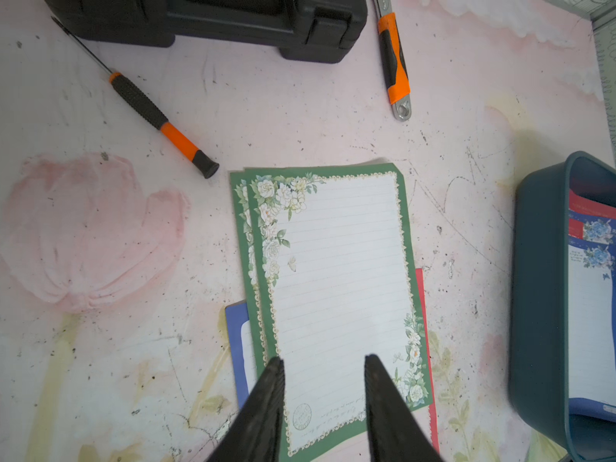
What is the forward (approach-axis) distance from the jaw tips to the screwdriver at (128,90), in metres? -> 0.153 m
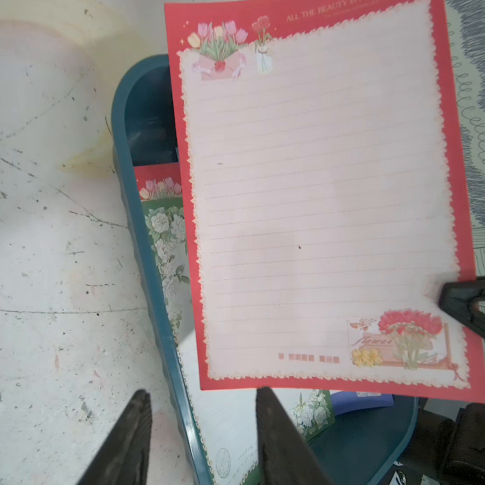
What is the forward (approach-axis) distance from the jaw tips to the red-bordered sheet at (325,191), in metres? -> 0.118 m
